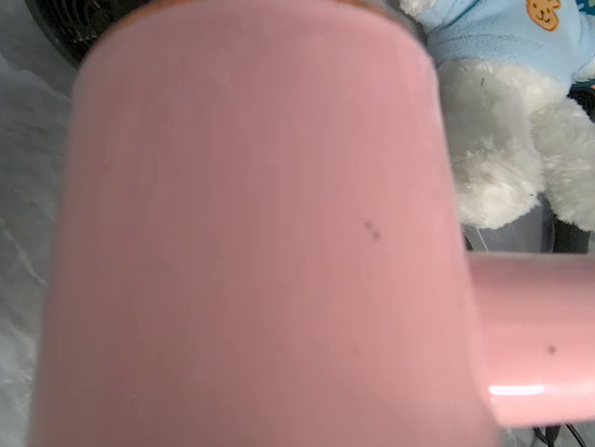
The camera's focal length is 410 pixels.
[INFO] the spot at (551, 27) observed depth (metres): 0.31
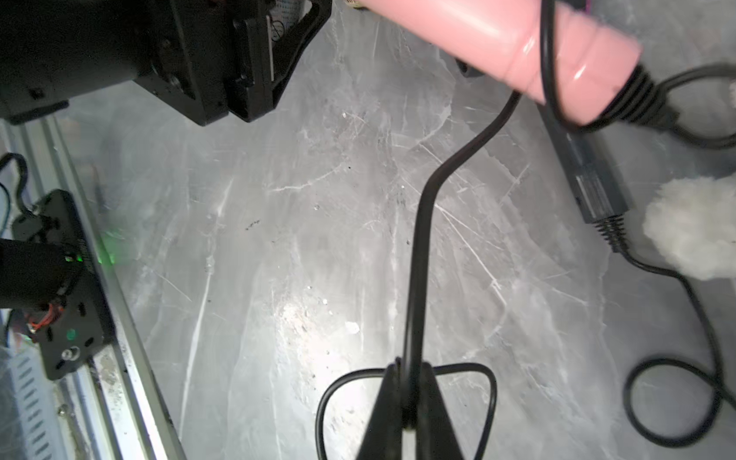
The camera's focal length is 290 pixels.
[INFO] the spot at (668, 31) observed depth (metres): 0.26
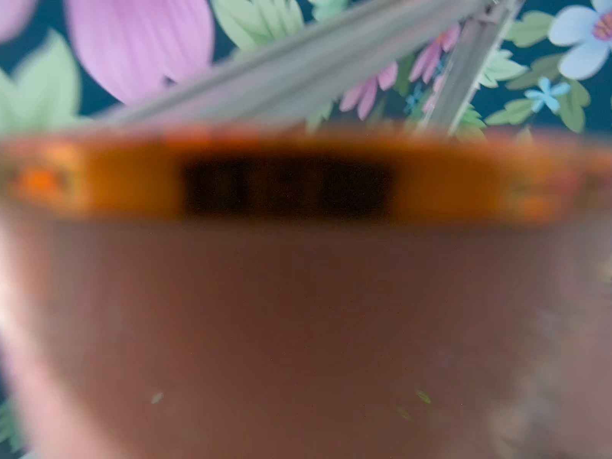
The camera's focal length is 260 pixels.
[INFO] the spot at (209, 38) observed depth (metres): 0.15
